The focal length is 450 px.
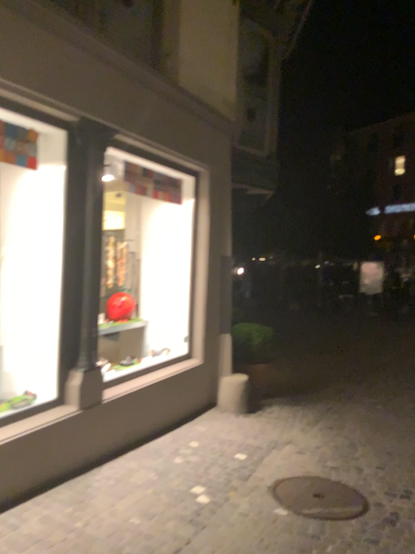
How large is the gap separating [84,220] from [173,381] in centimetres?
214

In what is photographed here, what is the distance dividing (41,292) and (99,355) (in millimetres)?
1510

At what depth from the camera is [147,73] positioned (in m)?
4.44

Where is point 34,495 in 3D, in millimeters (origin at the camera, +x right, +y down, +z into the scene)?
(-1238, 1615, 3262)

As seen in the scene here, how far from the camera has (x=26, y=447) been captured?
321cm

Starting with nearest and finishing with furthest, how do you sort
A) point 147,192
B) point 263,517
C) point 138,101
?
1. point 263,517
2. point 138,101
3. point 147,192

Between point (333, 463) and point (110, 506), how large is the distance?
6.82ft

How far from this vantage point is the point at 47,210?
3.58 metres

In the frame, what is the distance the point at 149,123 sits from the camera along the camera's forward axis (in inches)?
171

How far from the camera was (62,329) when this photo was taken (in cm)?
362

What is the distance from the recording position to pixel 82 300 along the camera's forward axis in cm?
368

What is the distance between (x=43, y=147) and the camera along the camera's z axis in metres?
3.56

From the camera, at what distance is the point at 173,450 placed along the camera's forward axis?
4.29 m

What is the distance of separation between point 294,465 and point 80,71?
3.77 m

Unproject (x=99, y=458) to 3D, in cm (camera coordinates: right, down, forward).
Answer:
(-93, 162, 391)

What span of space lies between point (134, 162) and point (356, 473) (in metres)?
3.47

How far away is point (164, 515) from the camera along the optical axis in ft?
10.2

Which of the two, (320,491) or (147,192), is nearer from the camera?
(320,491)

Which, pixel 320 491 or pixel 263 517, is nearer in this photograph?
pixel 263 517

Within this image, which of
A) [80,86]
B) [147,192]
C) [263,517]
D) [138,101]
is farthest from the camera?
[147,192]

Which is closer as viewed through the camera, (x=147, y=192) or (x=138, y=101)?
(x=138, y=101)

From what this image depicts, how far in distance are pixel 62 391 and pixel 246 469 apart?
67.4 inches

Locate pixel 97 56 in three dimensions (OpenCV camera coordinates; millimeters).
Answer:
(-872, -1709, 3613)
